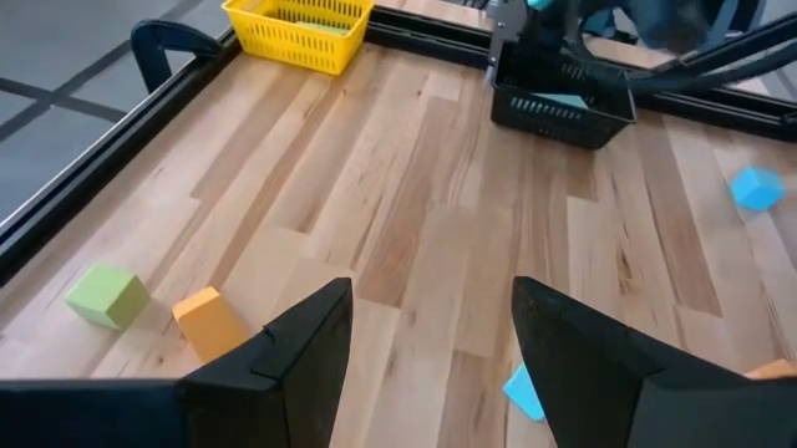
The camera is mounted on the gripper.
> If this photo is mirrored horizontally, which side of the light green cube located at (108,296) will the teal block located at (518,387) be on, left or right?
left
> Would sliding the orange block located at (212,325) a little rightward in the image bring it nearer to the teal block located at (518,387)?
yes
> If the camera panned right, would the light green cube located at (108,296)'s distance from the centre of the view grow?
yes
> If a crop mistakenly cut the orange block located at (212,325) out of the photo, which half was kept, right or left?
right
